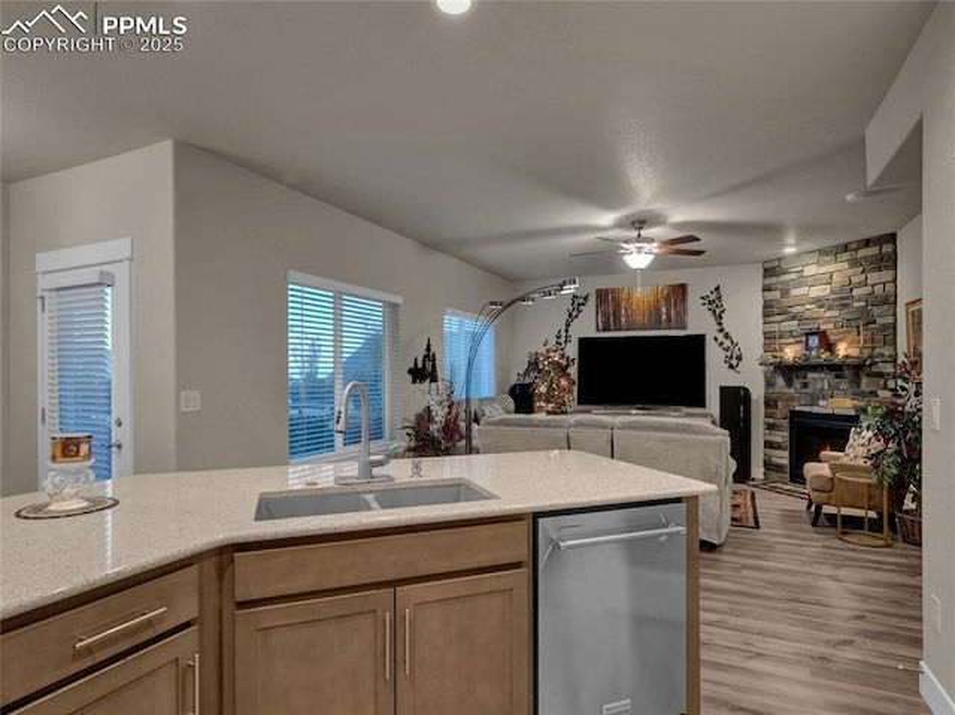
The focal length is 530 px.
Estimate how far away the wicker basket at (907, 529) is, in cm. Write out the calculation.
Endpoints: (911, 511), (911, 545)
Actual size ≈ 26.0 cm
Size in pixels = 545 - 511 = 34 px
Distance from the camera = focal length × actual size / size in pixels = 530 × 26.0 / 34 = 405.3 cm
